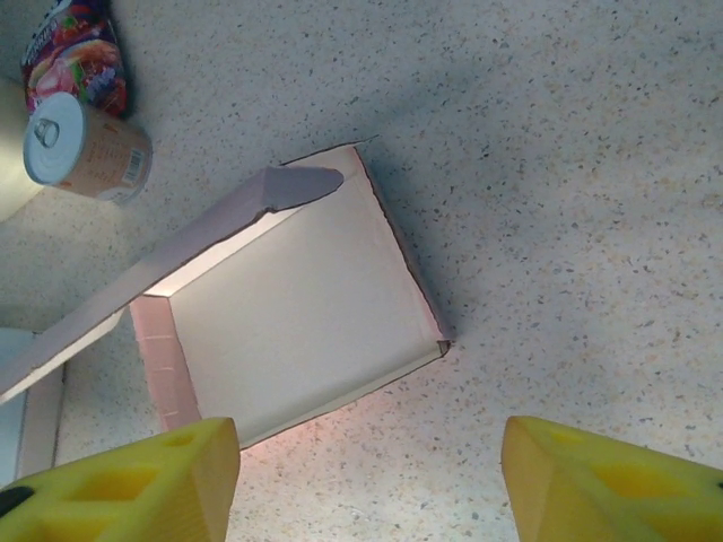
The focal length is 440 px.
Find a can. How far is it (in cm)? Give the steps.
Position in the image: (81, 151)
Edges: (67, 190), (105, 114)
Size in the image = sqrt((105 - 67)^2 + (190 - 114)^2) = 85 px
Actual size ≈ 6.7 cm
Distance = focal length * actual size / size in the image = 440 * 6.7 / 85 = 34.7 cm
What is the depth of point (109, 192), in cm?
37.1
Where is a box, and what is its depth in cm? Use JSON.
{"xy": [285, 305], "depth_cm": 30.5}
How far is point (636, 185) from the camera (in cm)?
22.7
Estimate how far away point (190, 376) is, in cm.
33.5
